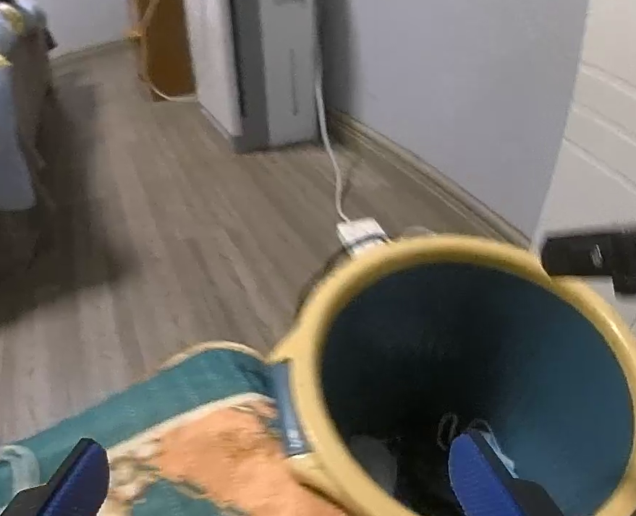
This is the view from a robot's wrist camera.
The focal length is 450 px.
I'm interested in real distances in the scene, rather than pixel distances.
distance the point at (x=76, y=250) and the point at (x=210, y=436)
0.705 meters
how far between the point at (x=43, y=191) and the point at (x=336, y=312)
0.734 meters
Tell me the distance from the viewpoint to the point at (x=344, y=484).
0.194 meters
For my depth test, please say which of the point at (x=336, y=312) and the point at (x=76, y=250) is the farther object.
The point at (x=76, y=250)
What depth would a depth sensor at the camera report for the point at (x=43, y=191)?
0.754 meters
